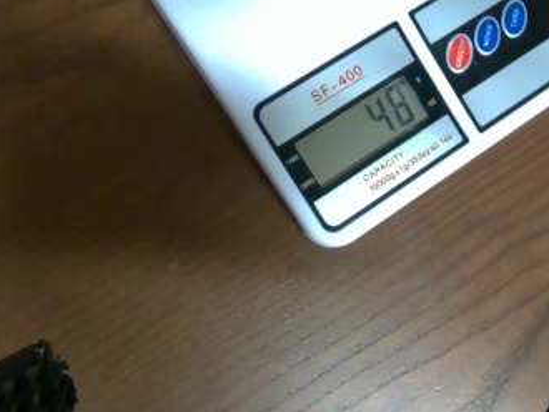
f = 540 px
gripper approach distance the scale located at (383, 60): 138mm.
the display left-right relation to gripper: Right.
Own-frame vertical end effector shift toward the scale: Up.
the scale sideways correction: Right by 27mm.
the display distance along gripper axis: 125mm.
